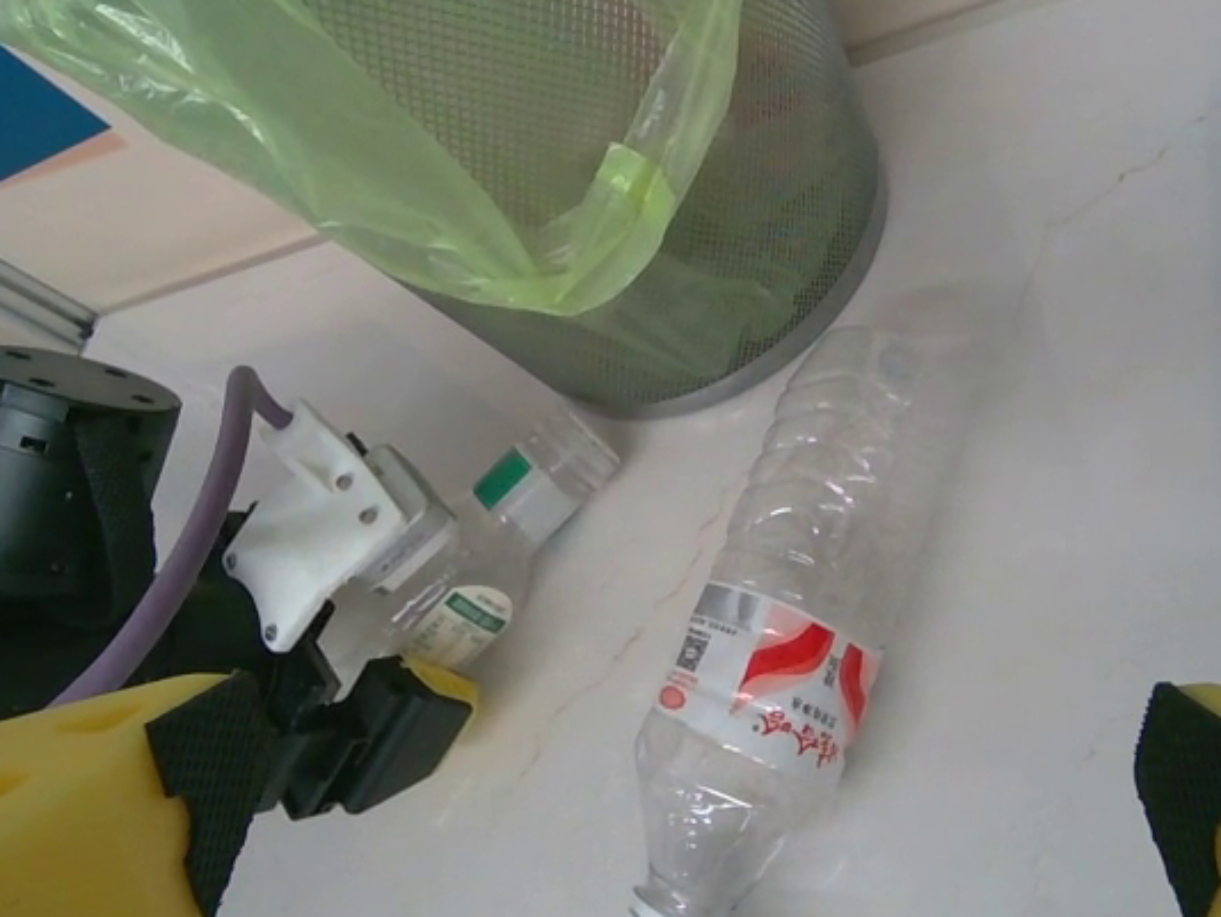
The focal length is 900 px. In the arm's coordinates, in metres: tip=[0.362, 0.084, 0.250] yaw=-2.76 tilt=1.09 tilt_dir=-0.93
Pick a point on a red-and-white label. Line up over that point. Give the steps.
Red-and-white label: pixel (771, 682)
Spot straight below the gripper: (1045, 884)
Gap right in the picture ≈ -0.062 m
Gap up in the picture ≈ 0.054 m
Picture right, in the arm's axes = (cos(yaw), sin(yaw)) = (cos(-2.76), sin(-2.76)) = (-0.928, -0.372)
Picture up, in the arm's axes = (-sin(yaw), cos(yaw)) = (0.372, -0.928)
Move = gap right · picture right + gap up · picture up = -0.062 · (-0.928, -0.372) + 0.054 · (0.372, -0.928) = (0.078, -0.027) m
Target = tip + move = (0.362, 0.084) + (0.078, -0.027) = (0.440, 0.057) m
Length of the move = √(0.078² + (-0.027)²) = 0.083 m
Lined up already (within 0.02 m)? 0.083 ≥ 0.02, so no
